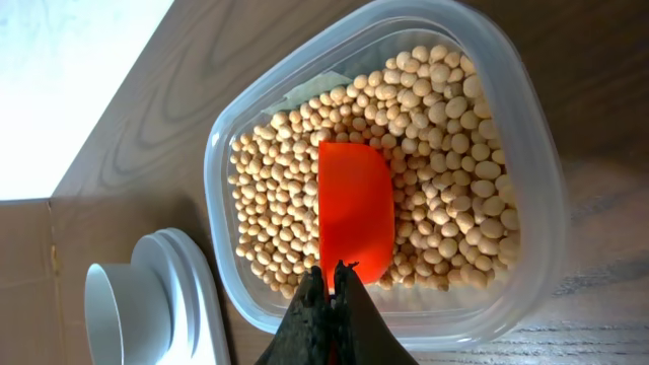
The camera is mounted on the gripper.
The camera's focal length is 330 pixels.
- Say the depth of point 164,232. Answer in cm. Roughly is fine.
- 35 centimetres.
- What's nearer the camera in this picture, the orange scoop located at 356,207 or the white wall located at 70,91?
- The orange scoop.
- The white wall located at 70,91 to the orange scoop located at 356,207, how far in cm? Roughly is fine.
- 54 centimetres.
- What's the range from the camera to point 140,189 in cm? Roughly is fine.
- 45 centimetres.
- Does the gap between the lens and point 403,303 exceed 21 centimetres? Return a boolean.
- False
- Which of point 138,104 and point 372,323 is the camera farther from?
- Point 138,104.
